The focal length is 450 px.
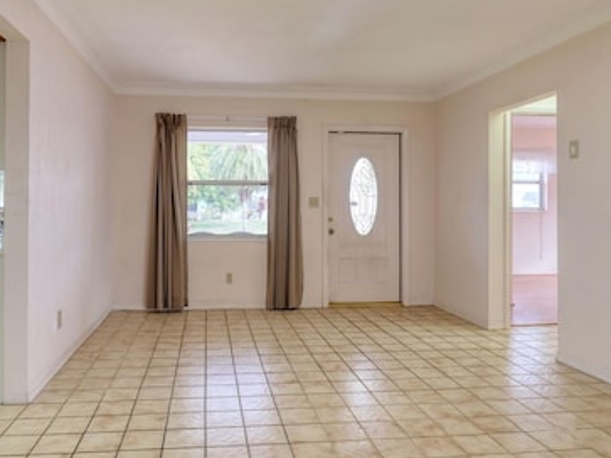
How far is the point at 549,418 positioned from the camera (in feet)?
8.73

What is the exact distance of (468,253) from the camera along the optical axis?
15.4ft

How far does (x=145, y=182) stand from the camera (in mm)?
4613

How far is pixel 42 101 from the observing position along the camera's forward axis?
2.50 m

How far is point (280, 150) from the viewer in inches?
190

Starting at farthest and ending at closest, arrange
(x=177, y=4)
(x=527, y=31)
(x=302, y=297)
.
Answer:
(x=302, y=297) → (x=527, y=31) → (x=177, y=4)

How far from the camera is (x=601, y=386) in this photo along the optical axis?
3165 millimetres

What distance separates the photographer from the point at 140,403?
8.23 ft

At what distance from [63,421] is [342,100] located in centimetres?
407

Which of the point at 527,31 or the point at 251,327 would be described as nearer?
the point at 527,31

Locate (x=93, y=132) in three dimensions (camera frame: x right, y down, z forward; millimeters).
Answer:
(-1884, -859, 3685)

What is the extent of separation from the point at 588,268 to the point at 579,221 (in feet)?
1.06

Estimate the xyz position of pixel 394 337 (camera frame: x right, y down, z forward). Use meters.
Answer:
(0.73, 0.92, 4.04)

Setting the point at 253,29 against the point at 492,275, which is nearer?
the point at 253,29

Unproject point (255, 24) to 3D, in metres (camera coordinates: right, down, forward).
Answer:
(-0.37, -1.43, 3.02)

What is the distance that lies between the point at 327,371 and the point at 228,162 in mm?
2629

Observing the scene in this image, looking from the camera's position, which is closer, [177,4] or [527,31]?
[177,4]

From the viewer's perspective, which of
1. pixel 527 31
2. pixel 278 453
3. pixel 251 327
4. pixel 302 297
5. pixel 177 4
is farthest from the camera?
pixel 302 297

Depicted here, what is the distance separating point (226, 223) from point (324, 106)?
1.69m

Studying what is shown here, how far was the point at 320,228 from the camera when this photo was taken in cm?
505

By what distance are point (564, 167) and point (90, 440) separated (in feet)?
11.6

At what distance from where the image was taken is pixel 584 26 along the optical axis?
10.5 ft

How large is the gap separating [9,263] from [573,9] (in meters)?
3.77
